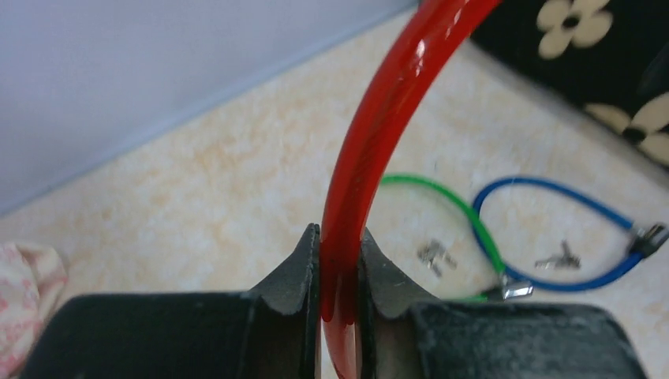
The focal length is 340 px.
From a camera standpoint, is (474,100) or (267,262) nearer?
(267,262)

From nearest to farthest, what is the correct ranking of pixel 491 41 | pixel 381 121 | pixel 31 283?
pixel 381 121 < pixel 31 283 < pixel 491 41

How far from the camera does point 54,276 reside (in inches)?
16.19

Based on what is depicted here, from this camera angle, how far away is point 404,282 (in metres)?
0.086

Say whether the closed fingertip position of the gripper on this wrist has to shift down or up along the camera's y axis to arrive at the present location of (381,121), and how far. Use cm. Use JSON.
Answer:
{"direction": "up", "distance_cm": 3.6}

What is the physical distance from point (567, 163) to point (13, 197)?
0.845 metres

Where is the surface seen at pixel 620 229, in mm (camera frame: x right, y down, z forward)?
(396, 56, 475)

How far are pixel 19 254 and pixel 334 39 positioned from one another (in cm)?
62.1

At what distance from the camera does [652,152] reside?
1.715 feet

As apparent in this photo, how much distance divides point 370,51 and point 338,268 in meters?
0.670

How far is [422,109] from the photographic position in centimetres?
60.5

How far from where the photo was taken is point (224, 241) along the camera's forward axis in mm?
460

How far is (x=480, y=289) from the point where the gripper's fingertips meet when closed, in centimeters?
34.7

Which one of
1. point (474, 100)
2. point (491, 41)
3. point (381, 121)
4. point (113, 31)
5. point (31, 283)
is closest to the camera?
point (381, 121)

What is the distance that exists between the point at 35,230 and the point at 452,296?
1.864 ft

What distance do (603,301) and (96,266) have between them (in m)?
0.646

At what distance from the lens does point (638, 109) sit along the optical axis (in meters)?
0.510

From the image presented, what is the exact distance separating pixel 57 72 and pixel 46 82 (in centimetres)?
1.9

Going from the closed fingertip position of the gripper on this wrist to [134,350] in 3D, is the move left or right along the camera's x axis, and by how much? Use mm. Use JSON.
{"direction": "left", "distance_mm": 19}

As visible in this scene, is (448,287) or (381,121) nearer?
(381,121)

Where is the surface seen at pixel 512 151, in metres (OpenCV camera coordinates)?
(0.281, -0.061, 0.552)

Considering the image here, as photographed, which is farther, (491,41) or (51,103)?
(491,41)

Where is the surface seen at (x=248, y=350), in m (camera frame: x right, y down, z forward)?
(-0.010, 0.017, 0.035)

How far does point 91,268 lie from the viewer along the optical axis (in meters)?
0.437

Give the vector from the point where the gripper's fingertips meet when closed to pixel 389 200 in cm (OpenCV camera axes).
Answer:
(7.2, -0.3, 34.9)

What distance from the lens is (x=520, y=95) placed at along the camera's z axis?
0.628 metres

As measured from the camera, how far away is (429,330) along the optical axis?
3.4 centimetres
